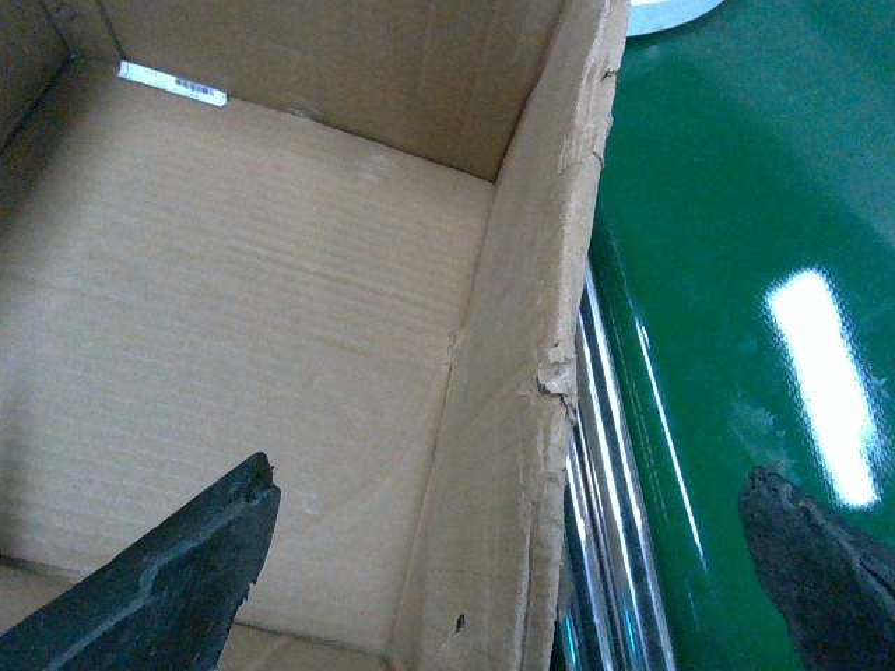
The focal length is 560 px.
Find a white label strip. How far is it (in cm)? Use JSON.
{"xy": [132, 70], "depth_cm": 36.4}
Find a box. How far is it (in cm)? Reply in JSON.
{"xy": [322, 271], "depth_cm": 34.0}
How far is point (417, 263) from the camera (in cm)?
35.6
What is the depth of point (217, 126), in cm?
36.4
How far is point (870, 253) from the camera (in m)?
0.449
